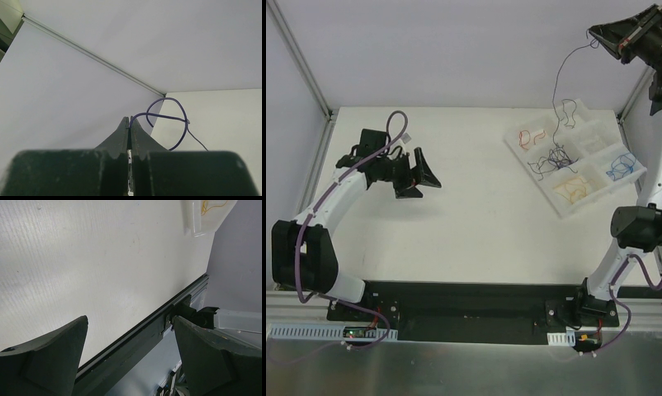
Prompt: The gripper must shift which way to line up with the tray at (200, 224), left or right?
[A] left
[B] right
Response: [B] right

Prompt: Tell me whether the jaws would still fall short of the tray at (200, 224) once pushed 0.2 meters along their axis.
[A] No
[B] Yes
Response: [B] Yes

